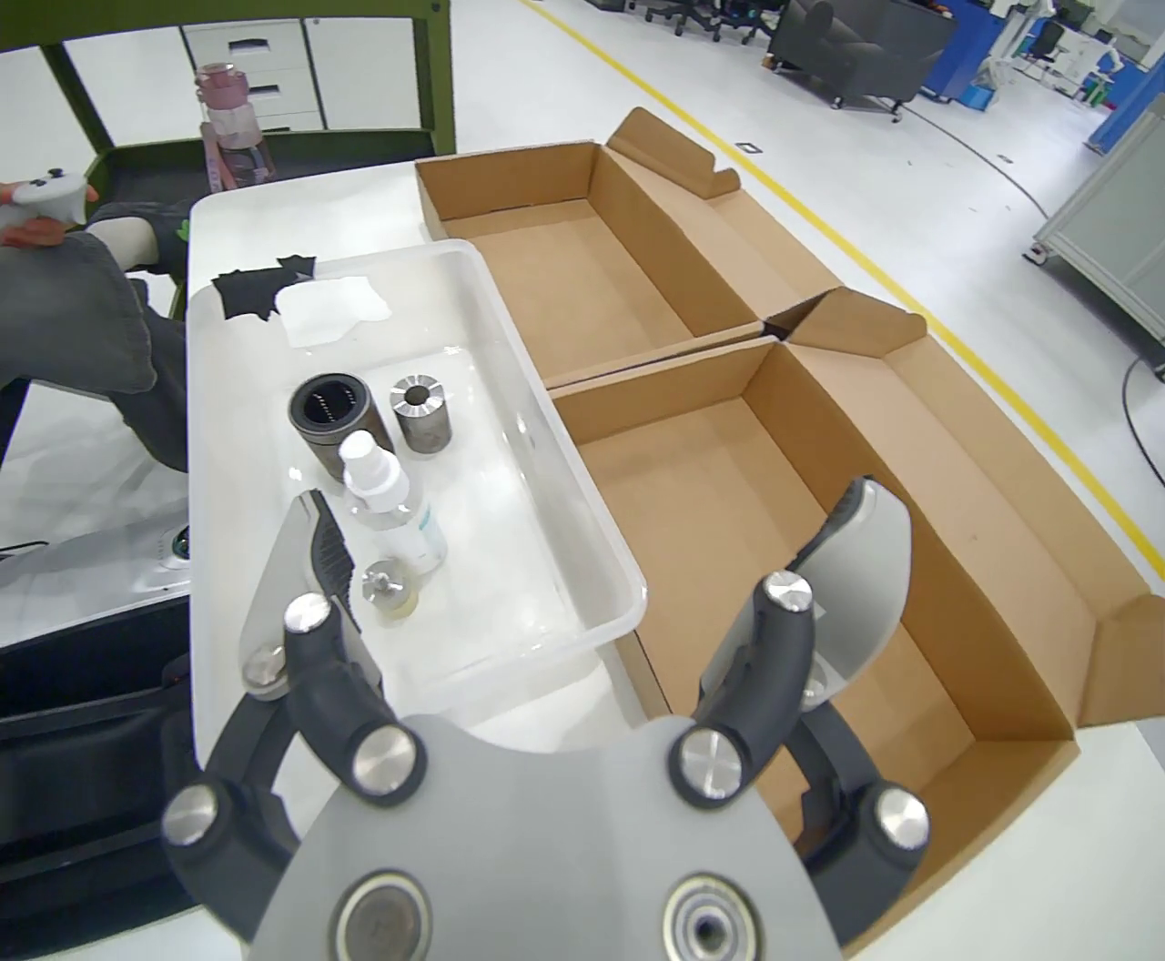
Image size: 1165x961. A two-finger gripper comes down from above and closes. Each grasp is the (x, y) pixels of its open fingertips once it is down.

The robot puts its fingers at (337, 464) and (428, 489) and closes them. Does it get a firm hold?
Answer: Yes

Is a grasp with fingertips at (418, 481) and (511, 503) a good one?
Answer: No

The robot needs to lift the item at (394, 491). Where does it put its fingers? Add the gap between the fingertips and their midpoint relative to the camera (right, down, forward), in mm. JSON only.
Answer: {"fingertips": [[350, 533], [407, 439]], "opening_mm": 56, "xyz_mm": [-93, 11, 215]}

